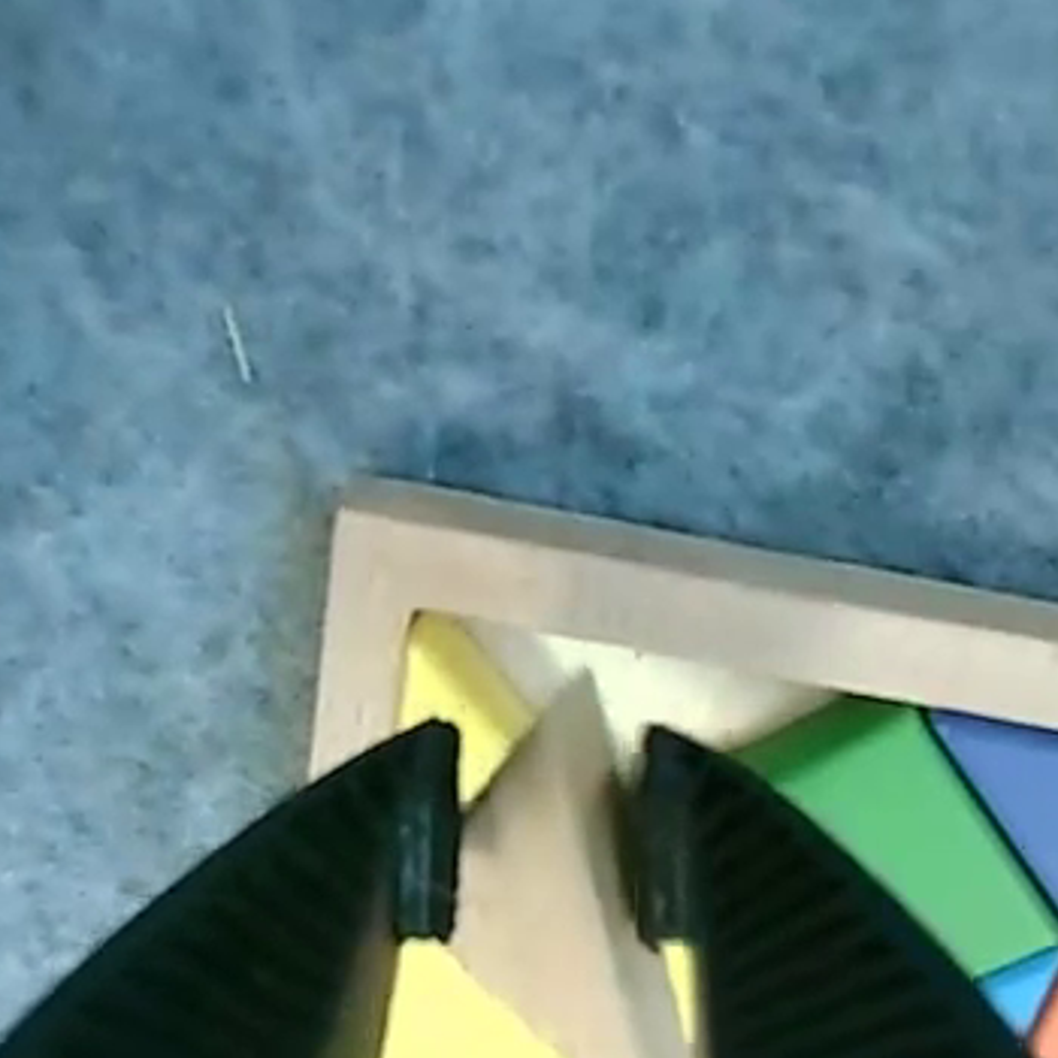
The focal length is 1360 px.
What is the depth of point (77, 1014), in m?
0.09
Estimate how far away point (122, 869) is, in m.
0.17
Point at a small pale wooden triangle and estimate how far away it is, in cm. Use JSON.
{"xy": [533, 866], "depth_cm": 11.8}
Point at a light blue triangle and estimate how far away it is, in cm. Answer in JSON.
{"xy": [1038, 971], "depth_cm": 15.0}
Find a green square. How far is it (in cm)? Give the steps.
Pixel: (863, 766)
Edge pixels: (811, 716), (1052, 946)
Apparent size = sqrt((1052 - 811)^2 + (946 - 716)^2) = 333 px
Actual size ≈ 3.7 cm
Distance from the camera = focal length * actual size / apparent size = 1360 * 3.7 / 333 = 15.1 cm
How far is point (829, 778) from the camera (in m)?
0.14
